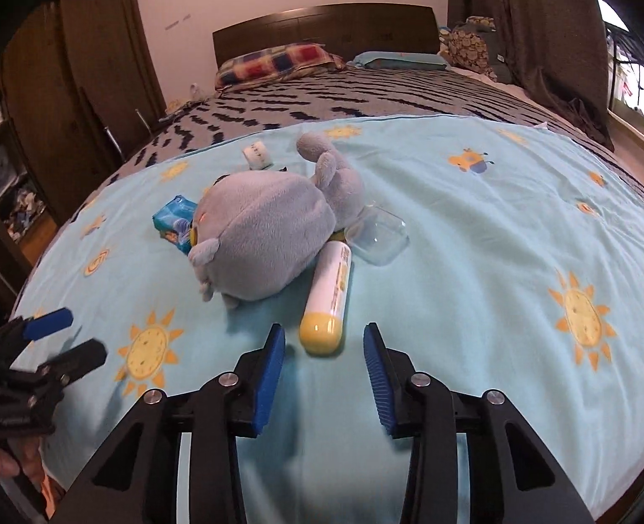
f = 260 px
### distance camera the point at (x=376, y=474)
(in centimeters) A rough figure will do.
About 7 centimeters

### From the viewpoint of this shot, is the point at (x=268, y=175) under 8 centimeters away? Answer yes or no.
No

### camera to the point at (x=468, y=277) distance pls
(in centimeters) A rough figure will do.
About 13 centimeters

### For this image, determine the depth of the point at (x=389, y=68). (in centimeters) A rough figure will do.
About 105 centimeters

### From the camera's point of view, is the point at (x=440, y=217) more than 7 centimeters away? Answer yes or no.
Yes

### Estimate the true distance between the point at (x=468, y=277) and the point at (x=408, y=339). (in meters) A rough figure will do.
About 0.05 meters

